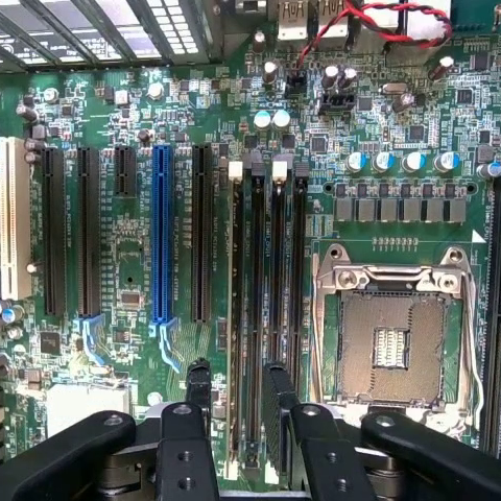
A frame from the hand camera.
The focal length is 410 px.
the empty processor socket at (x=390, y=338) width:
48 mm
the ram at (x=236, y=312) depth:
210 mm
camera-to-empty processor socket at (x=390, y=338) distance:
201 mm
